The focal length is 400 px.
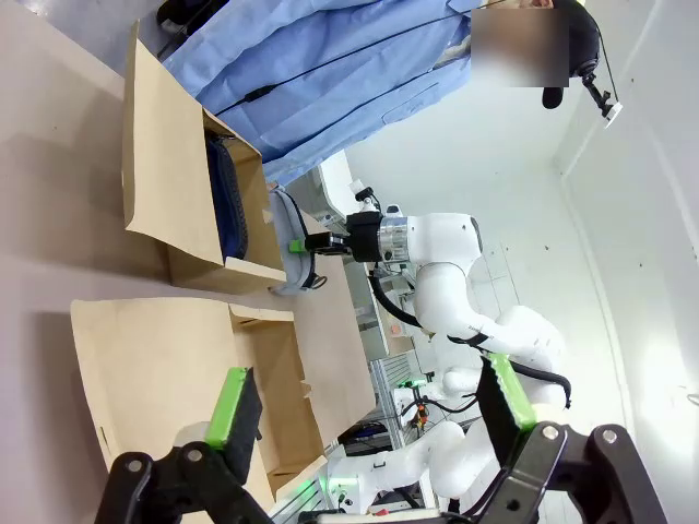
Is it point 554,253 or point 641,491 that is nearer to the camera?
point 641,491

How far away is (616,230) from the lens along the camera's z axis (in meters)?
2.649

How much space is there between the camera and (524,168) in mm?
3558

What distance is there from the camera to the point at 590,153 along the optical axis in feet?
9.041

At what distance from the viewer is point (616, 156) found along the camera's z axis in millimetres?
2358

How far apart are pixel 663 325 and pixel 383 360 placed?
202.2 cm

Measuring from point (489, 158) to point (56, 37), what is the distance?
3.470 m

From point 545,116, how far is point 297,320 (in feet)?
9.752

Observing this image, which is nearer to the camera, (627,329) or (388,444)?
(388,444)

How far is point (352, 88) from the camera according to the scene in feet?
2.274

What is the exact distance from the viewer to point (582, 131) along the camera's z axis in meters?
2.778

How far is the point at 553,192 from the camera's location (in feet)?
11.423

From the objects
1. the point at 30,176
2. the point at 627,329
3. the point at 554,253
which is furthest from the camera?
the point at 554,253

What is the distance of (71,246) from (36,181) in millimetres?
78

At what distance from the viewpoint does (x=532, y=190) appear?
11.636 ft

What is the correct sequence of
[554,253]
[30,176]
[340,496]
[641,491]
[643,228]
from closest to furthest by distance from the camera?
[641,491]
[30,176]
[340,496]
[643,228]
[554,253]

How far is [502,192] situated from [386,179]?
3.946 feet

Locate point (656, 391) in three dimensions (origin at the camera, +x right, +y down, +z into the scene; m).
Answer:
(2.370, 0.952, 2.286)

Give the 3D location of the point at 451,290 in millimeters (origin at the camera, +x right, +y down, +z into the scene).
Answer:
(179, 40, 676)

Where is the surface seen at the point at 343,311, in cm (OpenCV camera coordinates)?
(-1.7, 12.9, 116.2)

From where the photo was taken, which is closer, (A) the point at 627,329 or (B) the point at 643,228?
(B) the point at 643,228

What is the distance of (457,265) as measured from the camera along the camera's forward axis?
68.7 cm

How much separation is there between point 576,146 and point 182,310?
11.684 ft
